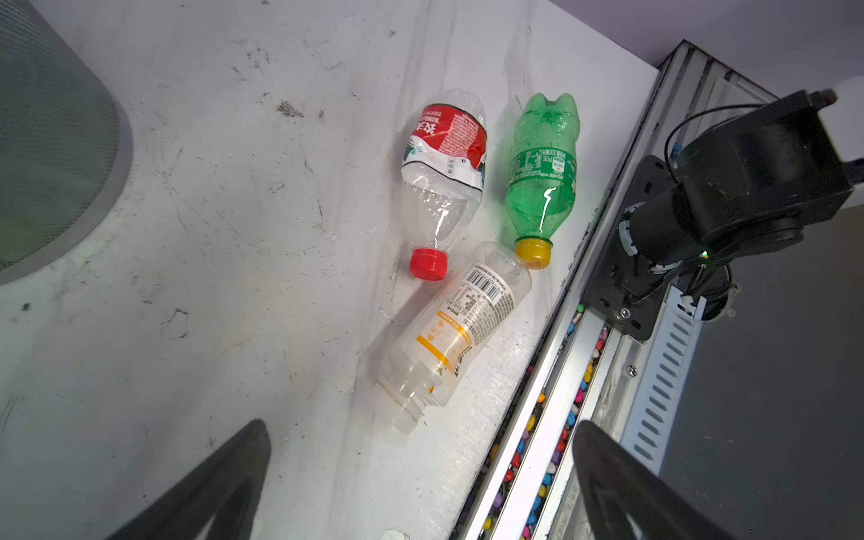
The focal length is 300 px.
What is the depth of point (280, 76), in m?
0.32
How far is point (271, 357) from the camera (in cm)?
24.8
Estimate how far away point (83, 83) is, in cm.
24.2
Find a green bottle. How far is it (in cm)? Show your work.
Pixel: (541, 188)
Opposite edges: (535, 269), (547, 99)
Apparent span = √((547 - 535)² + (269 - 99)²) = 170 px
Real span ≈ 15.3 cm
Depth = focal length · real span / apparent span = 300 · 15.3 / 170 = 27.0 cm
